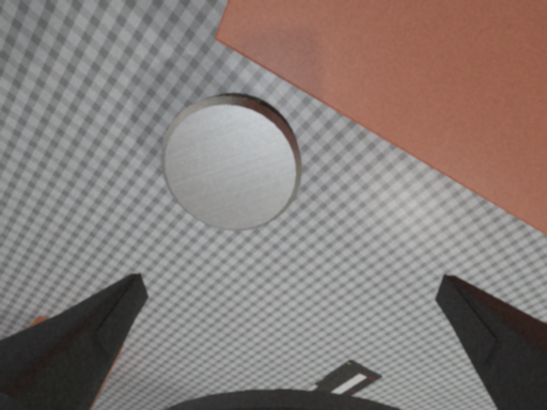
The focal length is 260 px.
<question>What's the camera's distance to the card seen at x=346, y=379?</question>
<answer>roughly 305 mm</answer>
<question>Need depth of the box seen at x=421, y=80 from the camera.</question>
<answer>roughly 93 mm</answer>
<question>How far does the can seen at x=232, y=161 lie from the point of view of this shot?</question>
<answer>roughly 147 mm</answer>
<question>Does the spot at x=499, y=192 lie farther from the camera than the spot at x=529, y=52?</question>
<answer>yes</answer>
<question>What is the distance between the can seen at x=232, y=161 and the spot at x=499, y=192, measured point to point?</question>
<answer>roughly 130 mm</answer>
<question>For this image, determine the depth of the spot at x=437, y=142.</question>
<answer>roughly 103 mm</answer>
